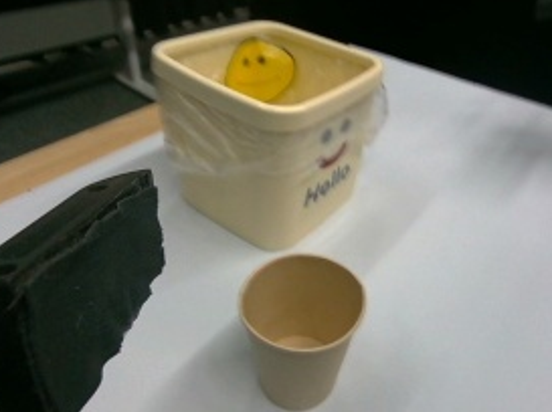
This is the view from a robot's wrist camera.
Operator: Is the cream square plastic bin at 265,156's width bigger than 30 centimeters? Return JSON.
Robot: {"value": false}
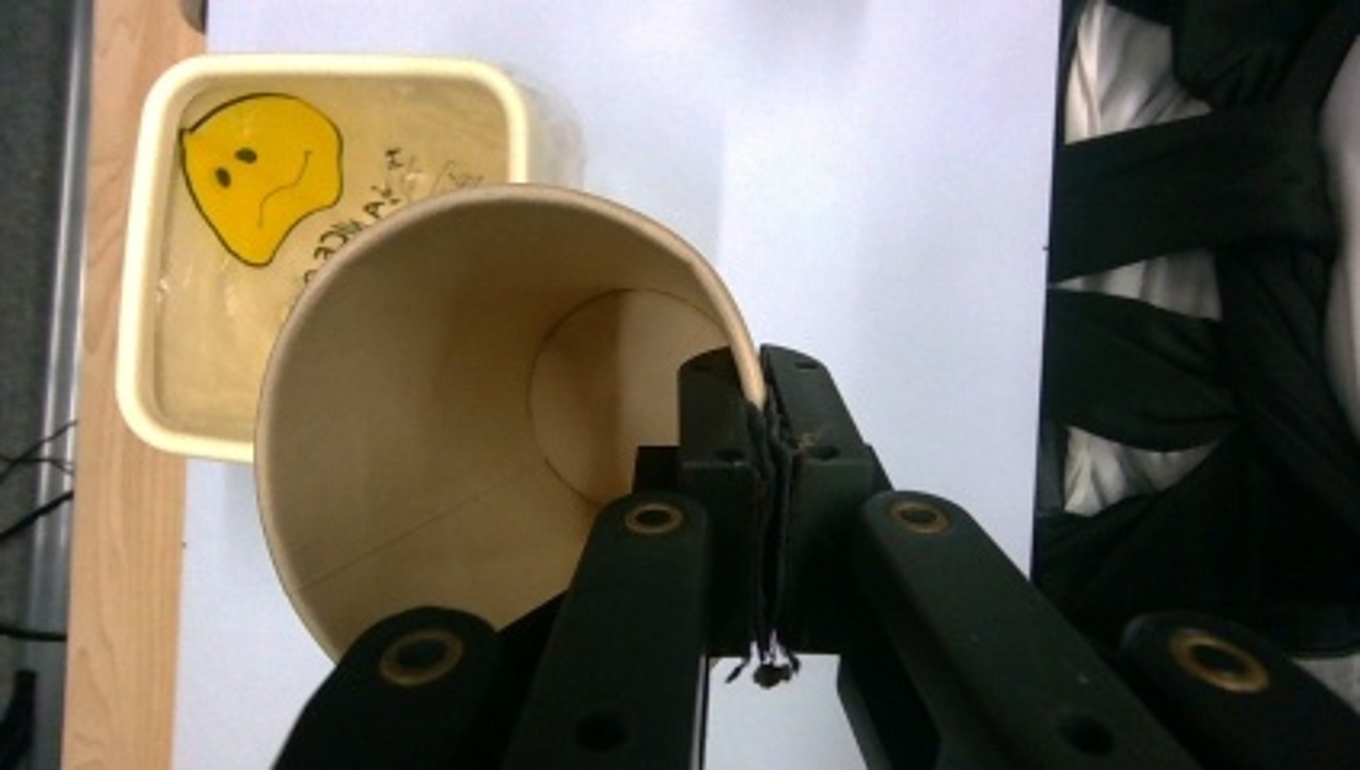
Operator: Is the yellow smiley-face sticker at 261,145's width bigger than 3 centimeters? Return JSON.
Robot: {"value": true}
